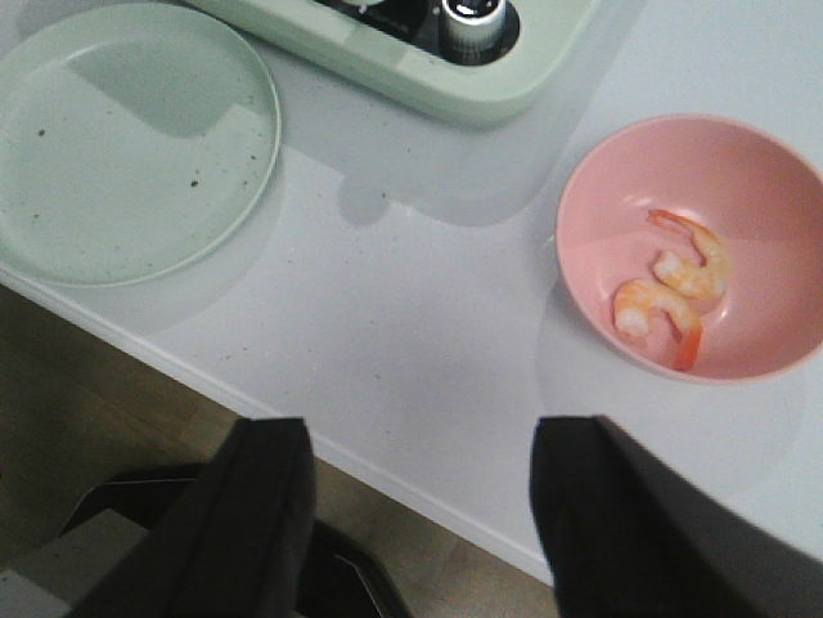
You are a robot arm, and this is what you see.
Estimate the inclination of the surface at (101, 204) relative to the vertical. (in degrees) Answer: Around 88 degrees.
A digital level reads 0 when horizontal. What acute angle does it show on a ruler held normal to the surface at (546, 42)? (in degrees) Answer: Around 88 degrees.
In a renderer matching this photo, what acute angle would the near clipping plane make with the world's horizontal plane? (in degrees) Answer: Around 16 degrees.
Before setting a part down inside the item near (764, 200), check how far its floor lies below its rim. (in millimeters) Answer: Around 50 mm.
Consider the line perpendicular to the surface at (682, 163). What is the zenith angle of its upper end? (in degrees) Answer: Around 66 degrees.
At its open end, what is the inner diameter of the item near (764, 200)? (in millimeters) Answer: Around 126 mm.
